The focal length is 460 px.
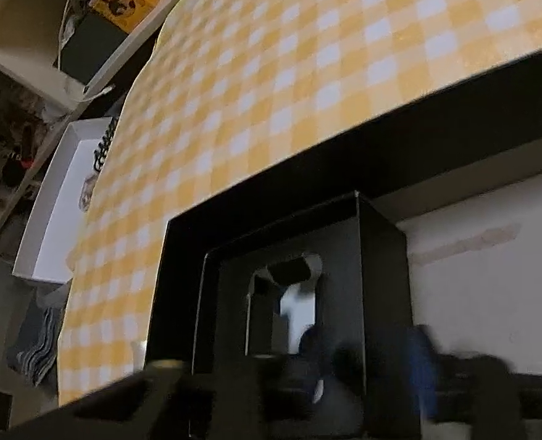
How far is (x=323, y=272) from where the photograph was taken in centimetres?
20.2

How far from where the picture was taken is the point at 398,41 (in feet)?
0.868

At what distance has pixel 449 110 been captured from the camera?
0.152 meters

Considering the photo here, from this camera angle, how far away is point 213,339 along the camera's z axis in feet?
0.764

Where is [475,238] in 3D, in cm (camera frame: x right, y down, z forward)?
(8.8, 0.8, 18.5)

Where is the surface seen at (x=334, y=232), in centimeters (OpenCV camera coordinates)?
(2.8, 0.6, 20.4)

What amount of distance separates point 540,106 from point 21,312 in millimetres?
2229

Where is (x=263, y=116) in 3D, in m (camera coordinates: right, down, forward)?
(-0.007, -0.075, 0.331)

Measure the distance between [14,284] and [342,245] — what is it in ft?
7.773

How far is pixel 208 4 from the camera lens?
1.698 ft

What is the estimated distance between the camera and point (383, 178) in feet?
0.620

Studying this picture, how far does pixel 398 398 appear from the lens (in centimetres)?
15.7

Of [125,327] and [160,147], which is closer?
[125,327]

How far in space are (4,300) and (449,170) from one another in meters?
2.406

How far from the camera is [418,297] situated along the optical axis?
19.5cm

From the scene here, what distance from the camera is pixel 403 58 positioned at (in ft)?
0.838

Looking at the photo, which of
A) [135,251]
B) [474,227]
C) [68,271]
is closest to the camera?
[474,227]

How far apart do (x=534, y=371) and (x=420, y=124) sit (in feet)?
0.340

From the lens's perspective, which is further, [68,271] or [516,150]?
[68,271]

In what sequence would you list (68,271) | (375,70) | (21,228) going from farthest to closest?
(21,228) > (68,271) > (375,70)

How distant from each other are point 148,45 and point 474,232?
0.670 meters

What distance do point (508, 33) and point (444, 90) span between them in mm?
108

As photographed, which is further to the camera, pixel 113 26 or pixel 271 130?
pixel 113 26
